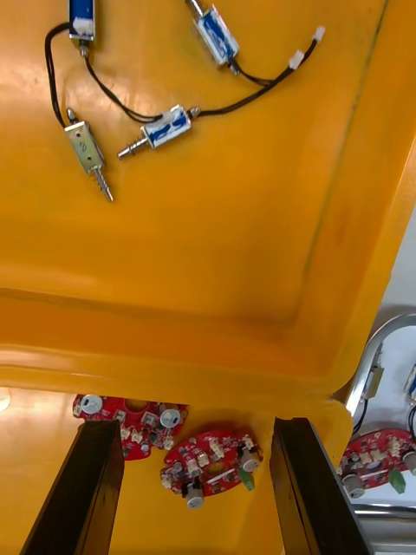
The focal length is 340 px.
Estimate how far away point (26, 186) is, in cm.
22.9
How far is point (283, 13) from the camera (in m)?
0.216
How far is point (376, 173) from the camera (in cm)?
20.8
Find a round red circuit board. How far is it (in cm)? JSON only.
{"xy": [217, 461], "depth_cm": 30.7}
